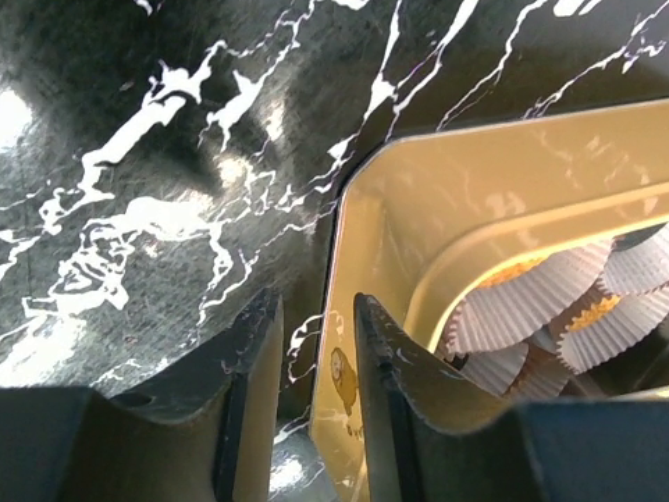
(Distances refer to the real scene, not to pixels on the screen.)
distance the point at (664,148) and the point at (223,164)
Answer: about 143 mm
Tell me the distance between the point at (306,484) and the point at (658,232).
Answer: about 227 mm
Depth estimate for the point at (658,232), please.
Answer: about 241 mm
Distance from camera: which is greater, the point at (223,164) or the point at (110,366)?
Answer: the point at (110,366)
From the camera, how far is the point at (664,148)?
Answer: about 177 mm
